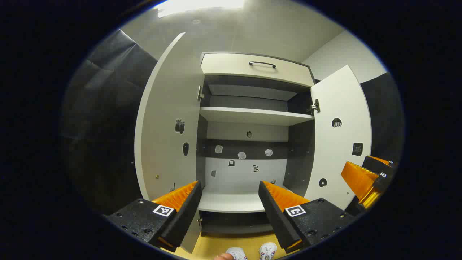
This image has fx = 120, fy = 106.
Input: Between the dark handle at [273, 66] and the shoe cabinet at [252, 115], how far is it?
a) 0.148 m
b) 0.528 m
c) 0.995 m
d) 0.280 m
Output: d
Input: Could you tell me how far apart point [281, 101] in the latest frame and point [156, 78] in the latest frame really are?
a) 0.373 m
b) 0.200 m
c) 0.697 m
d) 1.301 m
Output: c
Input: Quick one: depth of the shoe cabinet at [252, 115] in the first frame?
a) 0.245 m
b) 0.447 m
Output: b
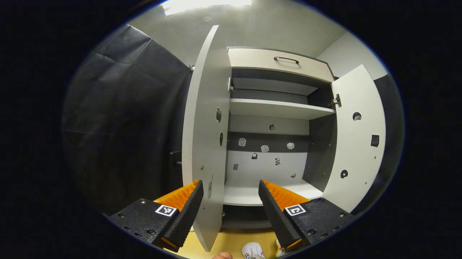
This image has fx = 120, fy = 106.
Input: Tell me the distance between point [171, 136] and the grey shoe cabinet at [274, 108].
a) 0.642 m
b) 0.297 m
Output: a
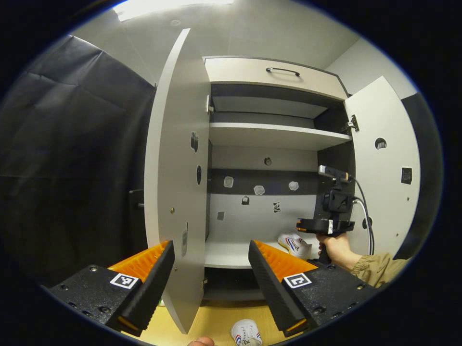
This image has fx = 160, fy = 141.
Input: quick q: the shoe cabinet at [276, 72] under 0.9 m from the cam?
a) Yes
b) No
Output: a
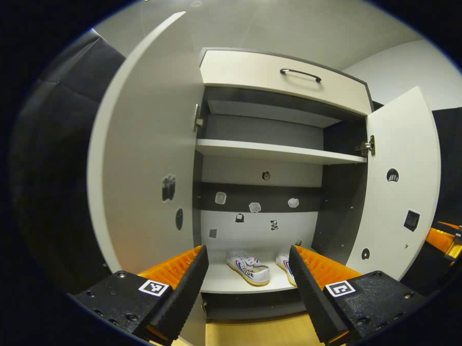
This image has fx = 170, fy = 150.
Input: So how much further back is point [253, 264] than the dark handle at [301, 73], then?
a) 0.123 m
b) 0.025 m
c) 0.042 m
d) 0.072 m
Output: a
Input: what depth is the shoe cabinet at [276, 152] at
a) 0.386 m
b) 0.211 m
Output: a
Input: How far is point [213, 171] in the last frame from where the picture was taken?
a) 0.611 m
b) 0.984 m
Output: a
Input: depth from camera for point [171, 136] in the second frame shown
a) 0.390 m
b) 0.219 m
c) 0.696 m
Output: c
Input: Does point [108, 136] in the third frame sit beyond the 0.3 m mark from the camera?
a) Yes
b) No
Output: a
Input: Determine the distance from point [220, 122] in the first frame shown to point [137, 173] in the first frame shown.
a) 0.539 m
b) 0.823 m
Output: a
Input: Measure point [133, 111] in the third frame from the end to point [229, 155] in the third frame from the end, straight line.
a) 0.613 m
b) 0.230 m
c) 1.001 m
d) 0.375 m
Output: a
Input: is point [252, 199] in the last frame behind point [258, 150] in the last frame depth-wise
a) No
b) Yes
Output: b
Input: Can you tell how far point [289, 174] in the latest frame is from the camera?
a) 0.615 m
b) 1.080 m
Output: a
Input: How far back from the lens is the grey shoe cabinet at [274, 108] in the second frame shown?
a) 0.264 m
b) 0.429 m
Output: b
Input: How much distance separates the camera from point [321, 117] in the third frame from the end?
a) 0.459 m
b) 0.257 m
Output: a
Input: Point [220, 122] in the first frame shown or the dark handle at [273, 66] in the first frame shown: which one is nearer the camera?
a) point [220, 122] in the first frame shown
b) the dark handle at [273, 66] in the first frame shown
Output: b
